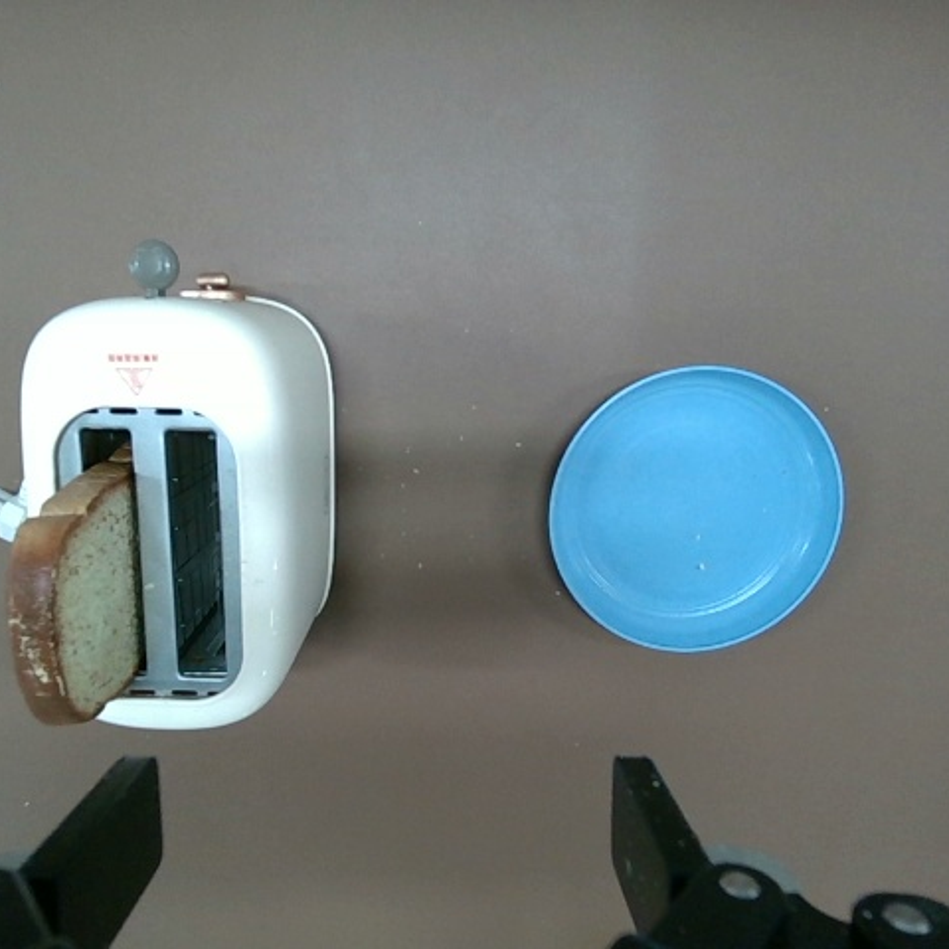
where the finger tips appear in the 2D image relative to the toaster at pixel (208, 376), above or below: below
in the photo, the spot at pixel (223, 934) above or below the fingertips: below
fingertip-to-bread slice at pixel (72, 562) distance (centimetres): 21.6
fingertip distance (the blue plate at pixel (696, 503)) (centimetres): 41.5
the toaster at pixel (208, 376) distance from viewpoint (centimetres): 35.9
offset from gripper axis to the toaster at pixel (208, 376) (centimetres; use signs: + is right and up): (-9.8, 9.5)
